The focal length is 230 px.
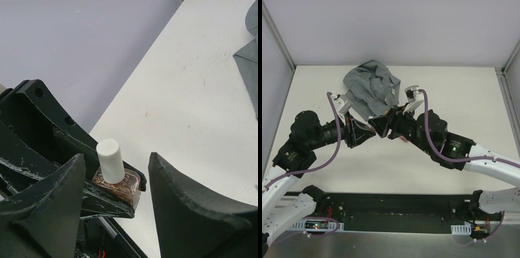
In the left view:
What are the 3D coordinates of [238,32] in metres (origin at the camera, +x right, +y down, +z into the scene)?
(0.268, -0.238, 0.579)

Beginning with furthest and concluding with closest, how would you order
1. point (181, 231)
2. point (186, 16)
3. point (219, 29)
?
point (186, 16), point (219, 29), point (181, 231)

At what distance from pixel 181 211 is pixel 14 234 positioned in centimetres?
4.6

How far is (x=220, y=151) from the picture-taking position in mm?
463

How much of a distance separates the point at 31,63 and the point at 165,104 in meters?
0.37

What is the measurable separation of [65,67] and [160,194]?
0.62 m

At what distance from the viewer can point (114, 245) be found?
0.49 meters

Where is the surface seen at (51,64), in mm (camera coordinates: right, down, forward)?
(-216, -178, 634)

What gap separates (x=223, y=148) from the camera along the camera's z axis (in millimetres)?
463

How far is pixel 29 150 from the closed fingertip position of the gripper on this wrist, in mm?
62

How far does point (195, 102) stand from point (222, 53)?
145 mm

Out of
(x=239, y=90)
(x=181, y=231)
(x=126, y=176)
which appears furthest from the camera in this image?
(x=239, y=90)

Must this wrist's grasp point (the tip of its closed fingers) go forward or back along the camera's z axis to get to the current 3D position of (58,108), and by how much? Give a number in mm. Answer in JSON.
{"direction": "forward", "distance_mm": 35}

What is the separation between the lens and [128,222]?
504mm

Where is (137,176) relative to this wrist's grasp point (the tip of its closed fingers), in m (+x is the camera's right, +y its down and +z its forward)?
(0.014, 0.017, 0.027)

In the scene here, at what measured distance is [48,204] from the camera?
0.07 metres

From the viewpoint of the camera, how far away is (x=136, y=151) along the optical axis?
0.58 m

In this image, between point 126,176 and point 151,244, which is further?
point 151,244

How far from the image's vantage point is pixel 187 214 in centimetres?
6.5

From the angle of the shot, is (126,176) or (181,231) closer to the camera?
(181,231)

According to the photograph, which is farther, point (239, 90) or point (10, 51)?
point (10, 51)

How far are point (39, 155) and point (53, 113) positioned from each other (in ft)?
0.12

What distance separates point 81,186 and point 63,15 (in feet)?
1.97

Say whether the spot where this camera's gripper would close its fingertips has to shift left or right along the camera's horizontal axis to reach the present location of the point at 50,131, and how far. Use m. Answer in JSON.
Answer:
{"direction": "left", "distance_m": 0.056}

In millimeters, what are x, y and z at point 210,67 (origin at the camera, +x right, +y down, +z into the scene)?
(197, -149, 576)

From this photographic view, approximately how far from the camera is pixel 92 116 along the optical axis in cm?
76.5

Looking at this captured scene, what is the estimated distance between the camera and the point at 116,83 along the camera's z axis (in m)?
0.78
